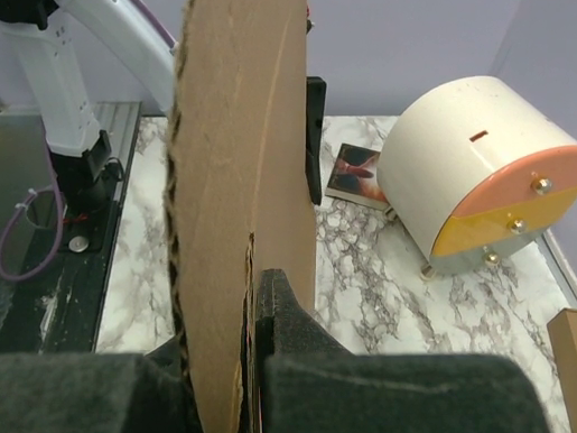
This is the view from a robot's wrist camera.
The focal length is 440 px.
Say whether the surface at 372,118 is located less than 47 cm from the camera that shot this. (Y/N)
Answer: N
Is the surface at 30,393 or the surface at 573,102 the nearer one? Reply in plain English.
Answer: The closer one is the surface at 30,393.
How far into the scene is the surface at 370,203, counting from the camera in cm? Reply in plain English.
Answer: 78.0 cm.
